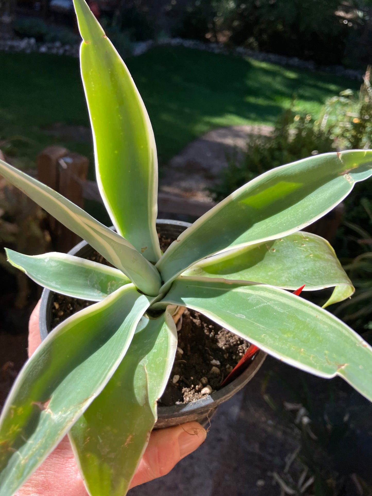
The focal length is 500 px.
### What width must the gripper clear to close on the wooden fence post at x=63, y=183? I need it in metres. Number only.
0.11

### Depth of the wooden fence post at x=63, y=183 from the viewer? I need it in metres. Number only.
1.28

